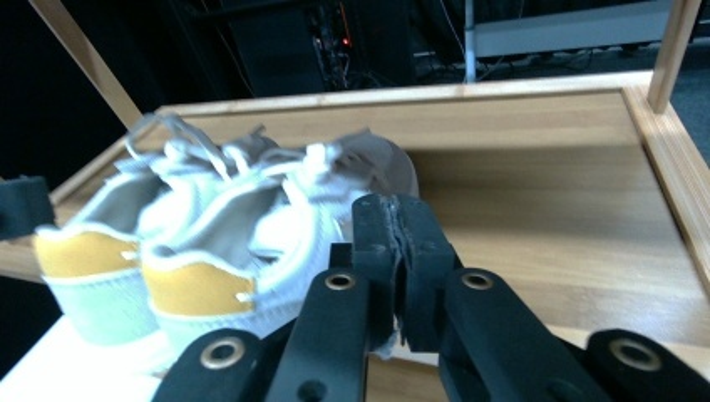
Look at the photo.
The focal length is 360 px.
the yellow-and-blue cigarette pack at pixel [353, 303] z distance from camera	no yellow-and-blue cigarette pack in view
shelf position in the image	[543, 208]
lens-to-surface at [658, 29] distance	1415 millimeters
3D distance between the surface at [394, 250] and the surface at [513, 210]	133 millimeters
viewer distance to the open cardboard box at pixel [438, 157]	open cardboard box not found
